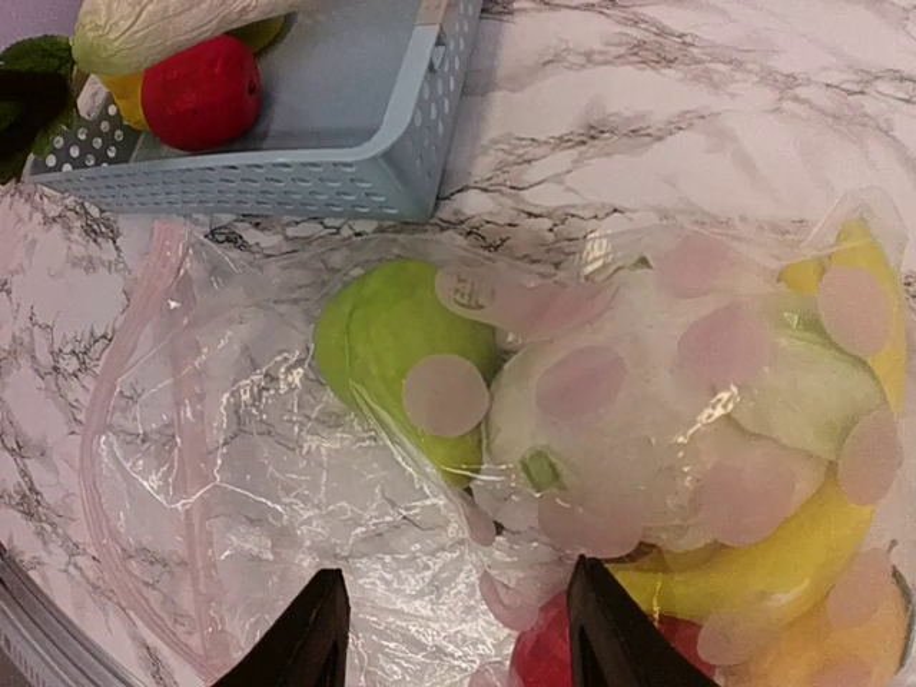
<question>If the arm carries something sideways from the green fruit at x=387, y=322 to the red fruit at x=202, y=93, which direction does it move across the picture, right or left?</question>
<answer>left</answer>
<question>If the green fruit at x=387, y=322 started tipping sideways toward the red fruit at x=202, y=93, which side of the green fruit at x=387, y=322, right or left as the camera sees it, would need a brace?</question>
<answer>left</answer>
